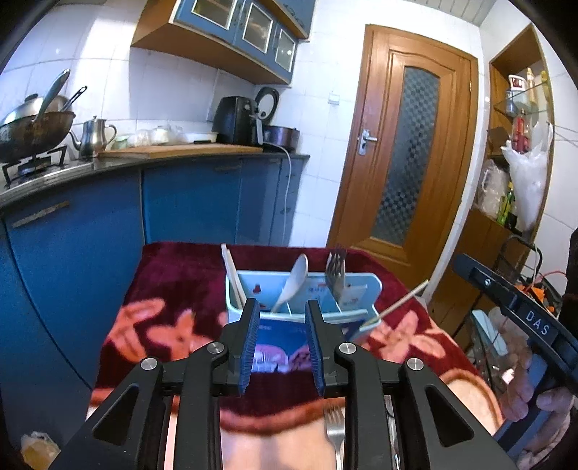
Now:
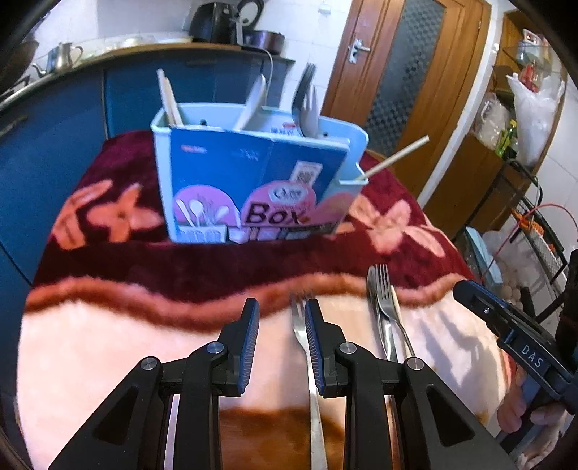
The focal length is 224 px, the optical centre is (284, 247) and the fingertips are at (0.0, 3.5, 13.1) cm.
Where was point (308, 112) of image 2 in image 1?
[337, 279]
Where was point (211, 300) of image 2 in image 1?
[268, 415]
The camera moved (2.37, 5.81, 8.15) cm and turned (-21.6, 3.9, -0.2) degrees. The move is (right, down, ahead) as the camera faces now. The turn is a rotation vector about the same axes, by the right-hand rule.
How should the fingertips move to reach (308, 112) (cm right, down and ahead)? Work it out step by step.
In image 1: (337, 279)
Lens distortion: too large to triangulate
Depth: about 17.0 cm
Right of the camera: about 2.2 cm
Down from the camera: about -11.8 cm
Offset = (right, down, depth) - fingertips = (2.2, -11.8, 17.0) - (0.0, 3.5, 13.1) = (2.2, -15.3, 3.9) cm
If I closed now, would that point be between the fingertips? no
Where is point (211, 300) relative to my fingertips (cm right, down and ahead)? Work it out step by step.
In image 1: (268, 415)
Lens distortion: large, but it has little effect on this depth
Corrected for the turn = (268, 415) rotated by (21.6, -3.9, 0.2) degrees = (256, 309)
Disparity in x = 256 - 211 = 45 px
Pixels from centre = 256 - 284 = -28 px
Depth = (focal length * move right - pixels from centre * move ahead) / disparity = (224 * 2.37 - (-28) * 8.15) / 45 = (530.88 - (-228.2)) / 45 = 759.08 / 45 = 16.9 cm
Right of the camera: about -5.8 cm
Down from the camera: about 4.3 cm
Offset = (right, down, depth) - fingertips = (-5.8, 4.3, 16.9) - (0.0, 3.5, 13.1) = (-5.8, 0.8, 3.8) cm
If I closed now, would that point be between the fingertips? no
